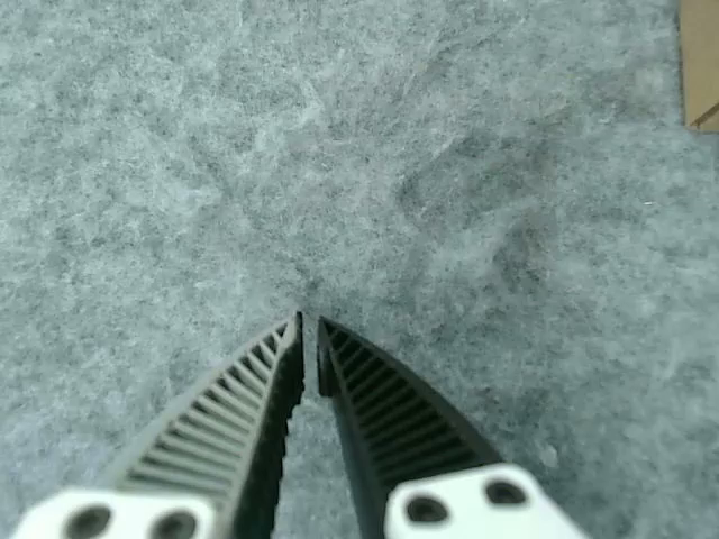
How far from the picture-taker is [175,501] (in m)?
0.070

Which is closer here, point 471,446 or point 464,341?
point 471,446

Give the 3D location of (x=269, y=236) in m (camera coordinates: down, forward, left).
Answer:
(-0.011, 0.147, 0.026)

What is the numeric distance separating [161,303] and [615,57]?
156 mm

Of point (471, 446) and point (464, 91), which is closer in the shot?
point (471, 446)

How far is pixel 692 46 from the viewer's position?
6.07 inches

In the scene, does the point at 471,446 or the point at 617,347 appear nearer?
the point at 471,446

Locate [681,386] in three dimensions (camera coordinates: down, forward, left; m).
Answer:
(0.030, 0.137, -0.087)

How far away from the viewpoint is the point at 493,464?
0.081 metres

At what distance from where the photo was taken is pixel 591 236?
0.482 ft

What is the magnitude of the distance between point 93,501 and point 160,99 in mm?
124

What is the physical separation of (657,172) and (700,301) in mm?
39

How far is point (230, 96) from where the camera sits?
0.513 ft

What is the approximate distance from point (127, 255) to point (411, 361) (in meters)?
0.087

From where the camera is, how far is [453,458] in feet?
0.276

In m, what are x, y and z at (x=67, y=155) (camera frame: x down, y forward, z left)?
(-0.036, 0.154, 0.088)

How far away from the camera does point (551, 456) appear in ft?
0.439

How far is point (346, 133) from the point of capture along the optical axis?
0.153 meters

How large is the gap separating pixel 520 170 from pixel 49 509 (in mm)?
137

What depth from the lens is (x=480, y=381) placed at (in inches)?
5.44

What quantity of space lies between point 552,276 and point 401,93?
0.233ft
